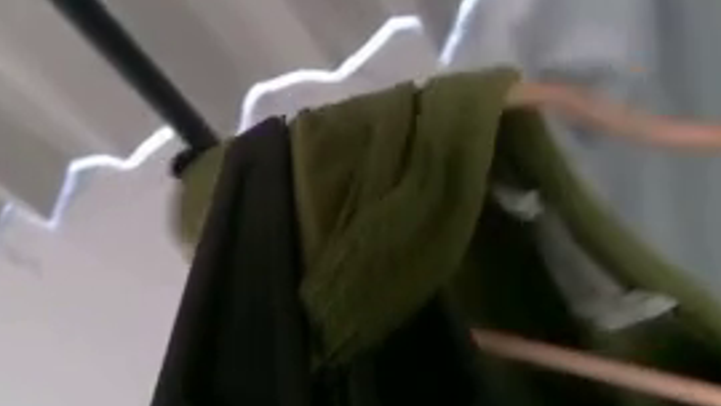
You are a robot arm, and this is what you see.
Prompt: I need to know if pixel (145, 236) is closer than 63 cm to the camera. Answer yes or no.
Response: no

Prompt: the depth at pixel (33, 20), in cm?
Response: 119 cm

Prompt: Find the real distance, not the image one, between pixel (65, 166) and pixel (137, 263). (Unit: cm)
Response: 22 cm

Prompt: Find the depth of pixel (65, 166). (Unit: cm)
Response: 149 cm

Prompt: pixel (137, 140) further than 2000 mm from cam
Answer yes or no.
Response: no

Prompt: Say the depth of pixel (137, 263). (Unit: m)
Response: 1.47 m

